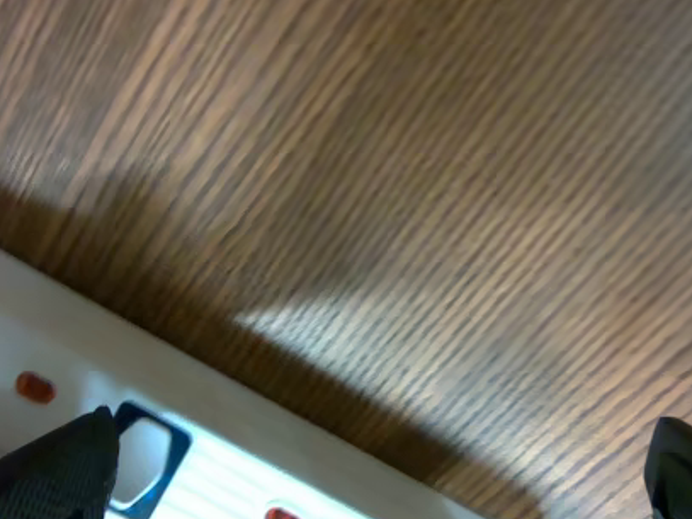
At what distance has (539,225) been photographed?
0.330 ft

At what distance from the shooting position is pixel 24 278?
11.6cm

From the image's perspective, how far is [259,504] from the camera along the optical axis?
11.0 centimetres

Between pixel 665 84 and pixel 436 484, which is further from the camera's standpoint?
pixel 436 484

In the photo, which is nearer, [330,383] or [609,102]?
[609,102]

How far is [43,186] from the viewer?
4.58 inches

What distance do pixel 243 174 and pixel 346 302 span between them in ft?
0.106

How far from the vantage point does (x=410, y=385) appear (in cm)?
11.7

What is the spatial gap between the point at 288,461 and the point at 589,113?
0.087m

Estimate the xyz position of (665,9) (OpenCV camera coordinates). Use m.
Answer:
(0.052, -0.041, 0.085)

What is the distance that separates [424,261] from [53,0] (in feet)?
0.276

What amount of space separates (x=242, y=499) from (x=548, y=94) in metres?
0.095

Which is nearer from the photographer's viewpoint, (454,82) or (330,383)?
(454,82)

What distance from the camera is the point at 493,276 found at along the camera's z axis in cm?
10.6

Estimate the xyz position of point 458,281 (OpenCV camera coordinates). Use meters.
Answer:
(0.022, 0.004, 0.107)

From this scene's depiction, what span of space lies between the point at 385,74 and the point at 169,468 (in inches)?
3.31

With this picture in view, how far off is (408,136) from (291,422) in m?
0.065

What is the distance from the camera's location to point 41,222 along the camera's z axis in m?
0.119

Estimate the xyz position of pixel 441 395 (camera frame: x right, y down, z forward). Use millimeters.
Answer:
(20, 29, 117)

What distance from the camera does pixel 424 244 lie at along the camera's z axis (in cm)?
10.6

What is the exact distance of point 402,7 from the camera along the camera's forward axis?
9.2cm
